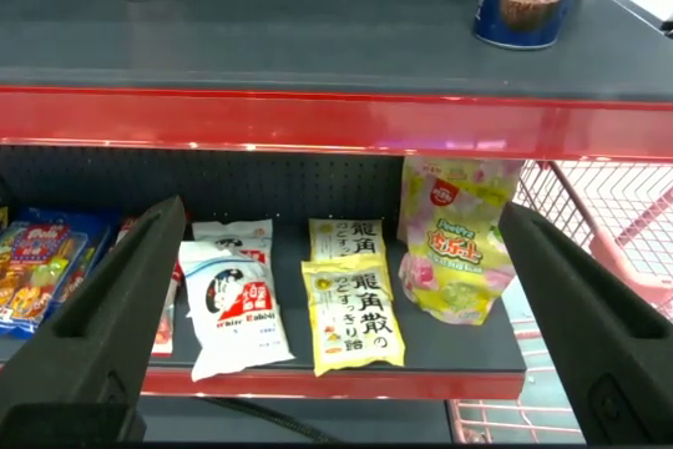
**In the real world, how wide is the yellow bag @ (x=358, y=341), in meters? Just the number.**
0.105

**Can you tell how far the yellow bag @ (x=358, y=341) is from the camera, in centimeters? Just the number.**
49.6

